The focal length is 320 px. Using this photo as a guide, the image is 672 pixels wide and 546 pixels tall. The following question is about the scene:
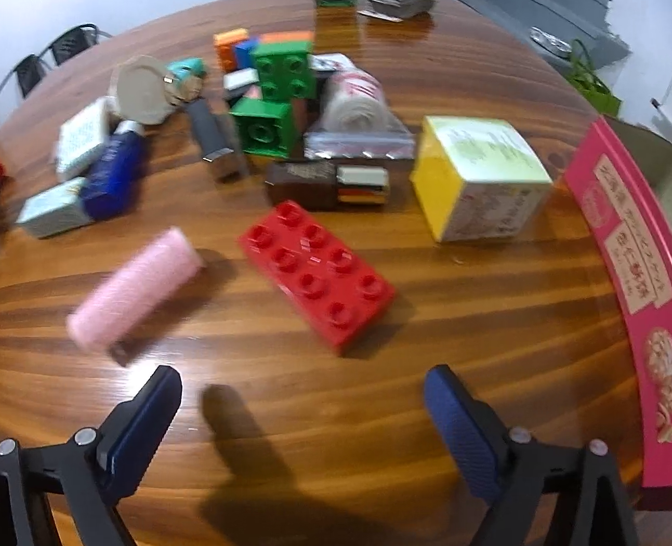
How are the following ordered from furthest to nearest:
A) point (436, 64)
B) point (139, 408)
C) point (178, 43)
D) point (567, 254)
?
1. point (178, 43)
2. point (436, 64)
3. point (567, 254)
4. point (139, 408)

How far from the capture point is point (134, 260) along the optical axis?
12.0 centimetres

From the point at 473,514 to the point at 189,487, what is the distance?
11.7 centimetres

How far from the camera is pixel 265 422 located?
0.114 m

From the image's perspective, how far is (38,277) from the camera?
0.147 meters

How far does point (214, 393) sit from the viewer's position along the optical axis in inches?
4.68

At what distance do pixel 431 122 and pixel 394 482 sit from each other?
0.153 m

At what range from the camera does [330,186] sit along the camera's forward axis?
5.82 inches

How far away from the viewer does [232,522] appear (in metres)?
0.093

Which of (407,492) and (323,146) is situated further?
(323,146)

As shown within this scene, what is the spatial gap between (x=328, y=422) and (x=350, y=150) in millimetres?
136

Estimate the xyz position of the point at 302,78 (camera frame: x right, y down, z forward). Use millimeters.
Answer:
(-16, -106, 151)

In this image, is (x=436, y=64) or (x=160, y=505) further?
(x=436, y=64)

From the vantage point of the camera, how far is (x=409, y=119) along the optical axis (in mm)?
202

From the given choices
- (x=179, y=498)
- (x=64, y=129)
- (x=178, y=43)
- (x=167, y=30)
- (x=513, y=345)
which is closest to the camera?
(x=179, y=498)

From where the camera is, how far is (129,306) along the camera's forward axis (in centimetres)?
11.5

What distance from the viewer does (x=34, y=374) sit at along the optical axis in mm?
115

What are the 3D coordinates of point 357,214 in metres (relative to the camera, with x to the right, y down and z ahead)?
(0.011, -0.030, 0.161)

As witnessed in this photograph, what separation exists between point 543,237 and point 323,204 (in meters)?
0.127

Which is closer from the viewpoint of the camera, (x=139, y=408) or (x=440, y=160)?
(x=139, y=408)

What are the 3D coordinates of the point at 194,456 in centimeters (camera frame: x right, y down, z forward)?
(-5.6, 7.5, 10.5)

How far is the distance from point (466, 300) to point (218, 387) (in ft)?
0.378

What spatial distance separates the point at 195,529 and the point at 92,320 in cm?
10.0
